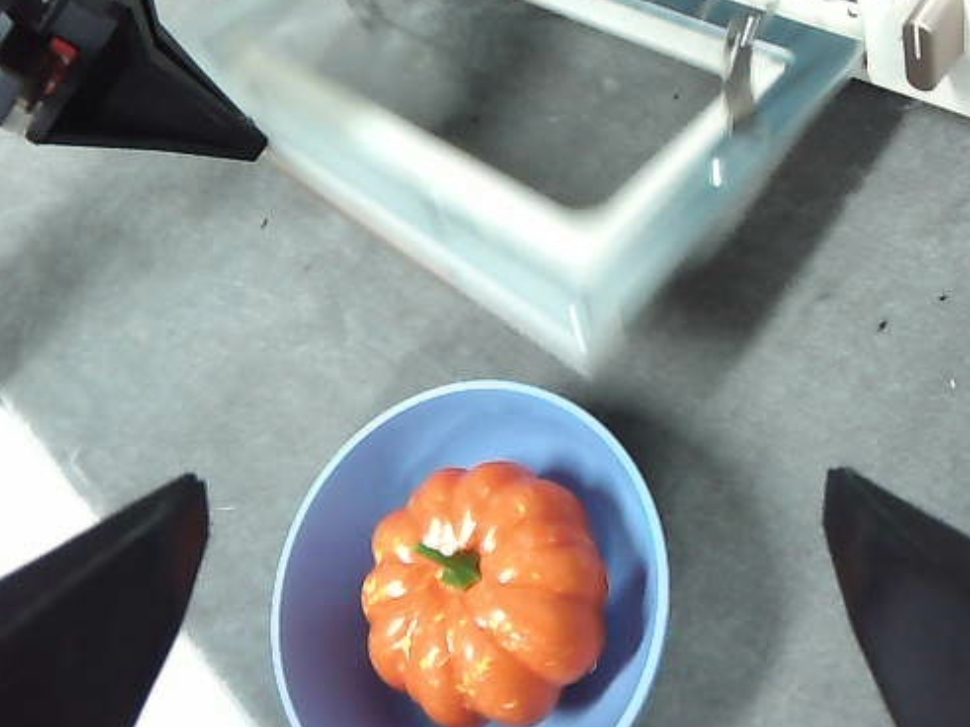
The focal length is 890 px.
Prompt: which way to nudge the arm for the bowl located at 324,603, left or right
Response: left

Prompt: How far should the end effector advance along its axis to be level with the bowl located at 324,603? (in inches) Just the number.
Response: 5.7

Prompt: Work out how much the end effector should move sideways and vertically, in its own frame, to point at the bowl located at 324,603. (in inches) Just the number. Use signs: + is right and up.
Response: [-2.6, -5.6]

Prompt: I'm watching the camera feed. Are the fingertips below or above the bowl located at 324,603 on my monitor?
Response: above

